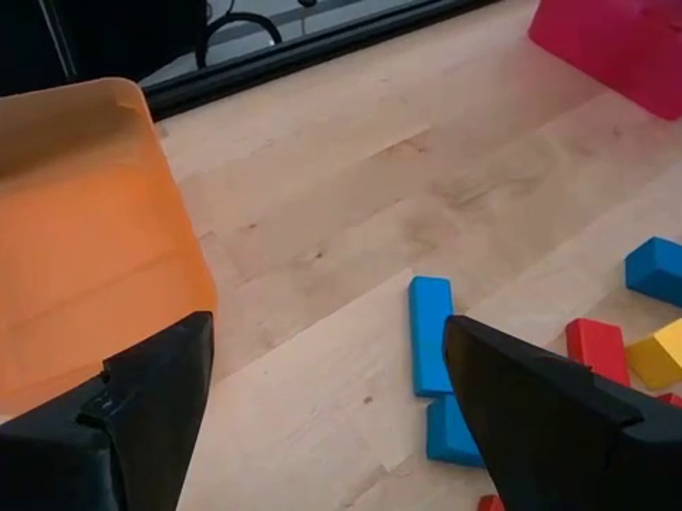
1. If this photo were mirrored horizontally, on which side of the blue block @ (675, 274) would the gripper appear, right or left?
Right.
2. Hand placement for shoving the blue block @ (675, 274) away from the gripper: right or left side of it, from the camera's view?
Left.
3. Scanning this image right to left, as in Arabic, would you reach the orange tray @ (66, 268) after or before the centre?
After.
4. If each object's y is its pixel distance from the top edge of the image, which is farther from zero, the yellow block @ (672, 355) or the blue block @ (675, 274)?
The yellow block.
